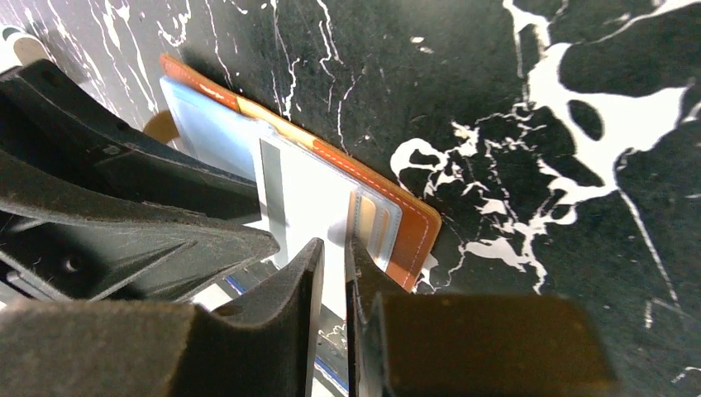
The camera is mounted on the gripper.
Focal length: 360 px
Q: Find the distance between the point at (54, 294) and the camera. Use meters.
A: About 0.14 m
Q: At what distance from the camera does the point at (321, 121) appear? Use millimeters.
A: About 133 mm
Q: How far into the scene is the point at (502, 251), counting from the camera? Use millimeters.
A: About 111 mm
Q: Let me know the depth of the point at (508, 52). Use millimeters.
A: About 77 mm
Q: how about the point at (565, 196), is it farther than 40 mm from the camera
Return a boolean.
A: True
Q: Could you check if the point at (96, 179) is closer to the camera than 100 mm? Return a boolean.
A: False
